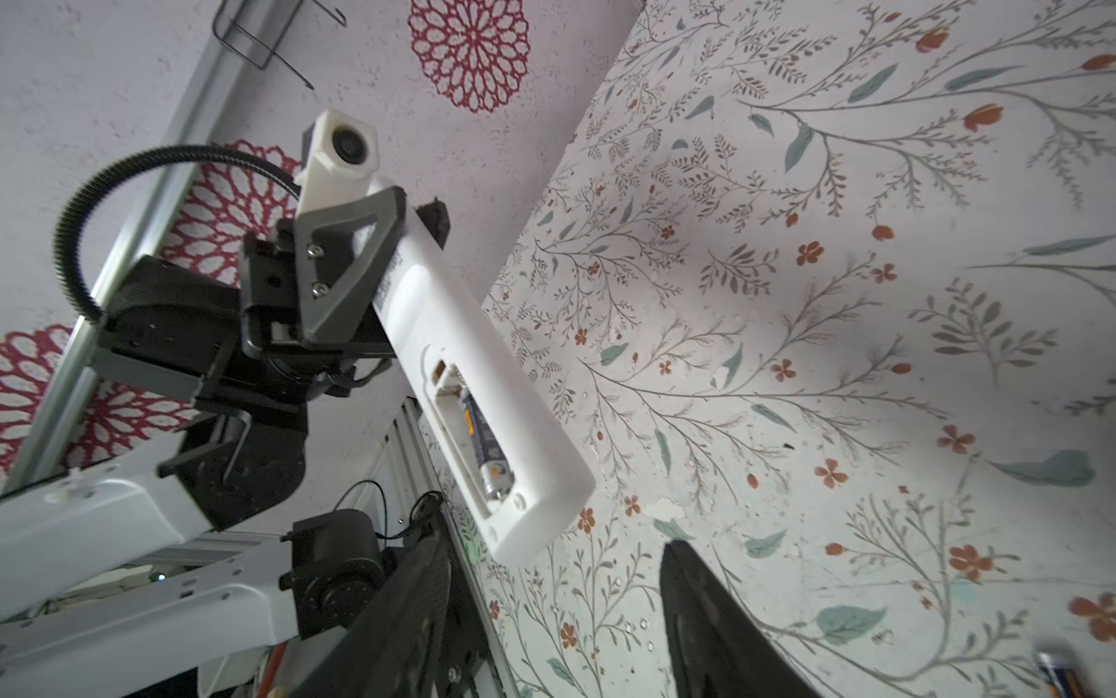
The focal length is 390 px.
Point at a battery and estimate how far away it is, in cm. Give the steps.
Pixel: (497, 478)
Edges: (477, 405), (502, 499)
Size in the image = √((502 - 477)² + (499 - 405)²) = 97 px
Actual size ≈ 3.2 cm
Depth = focal length · actual size / size in the image = 390 · 3.2 / 97 = 12.9 cm
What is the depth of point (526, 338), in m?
0.47
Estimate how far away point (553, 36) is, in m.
0.59
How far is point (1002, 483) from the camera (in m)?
0.17
